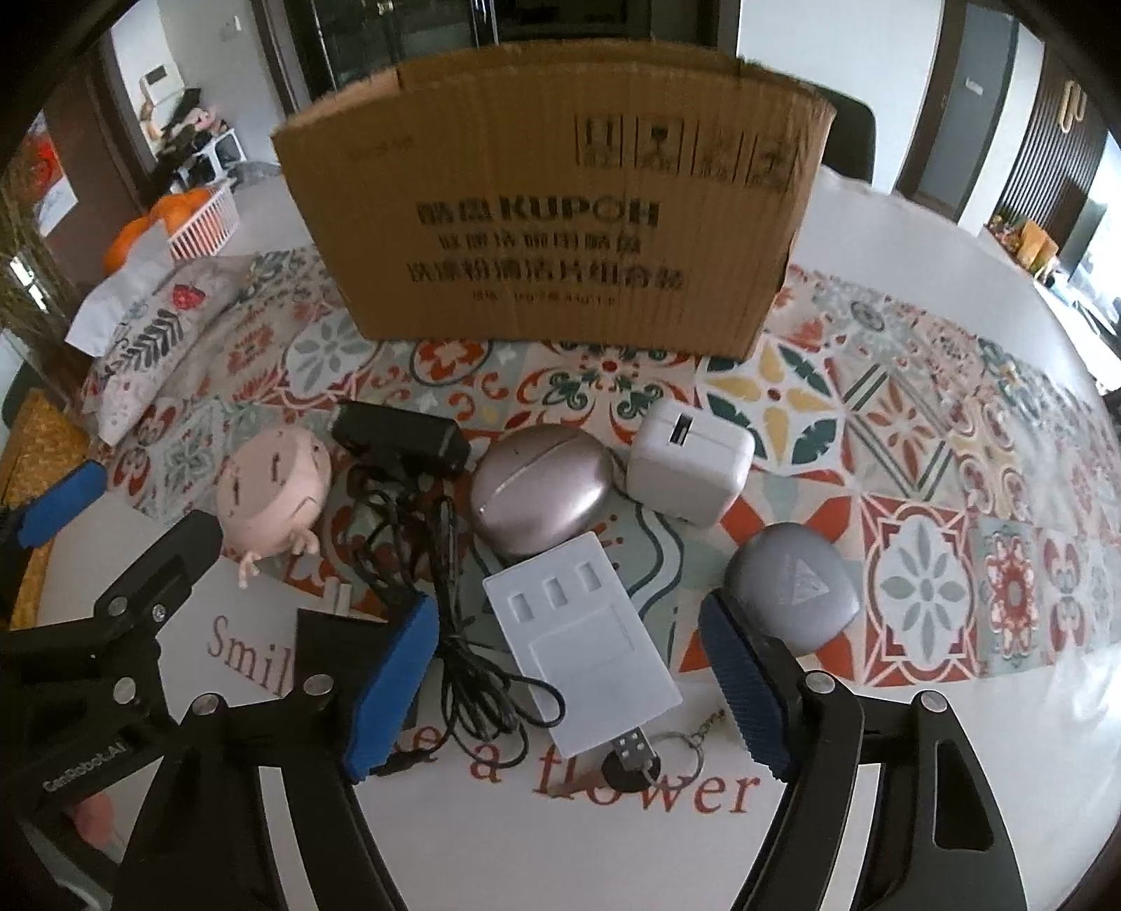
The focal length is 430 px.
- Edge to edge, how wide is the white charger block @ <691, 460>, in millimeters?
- 43 millimeters.
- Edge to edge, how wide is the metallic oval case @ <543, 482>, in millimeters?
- 61 millimeters.
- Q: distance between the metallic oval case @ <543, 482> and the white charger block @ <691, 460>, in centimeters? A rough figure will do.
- 6 centimeters.
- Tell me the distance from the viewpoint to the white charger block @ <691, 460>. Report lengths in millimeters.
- 148 millimeters.
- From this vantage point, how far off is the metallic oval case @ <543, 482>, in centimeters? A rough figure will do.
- 16 centimeters.
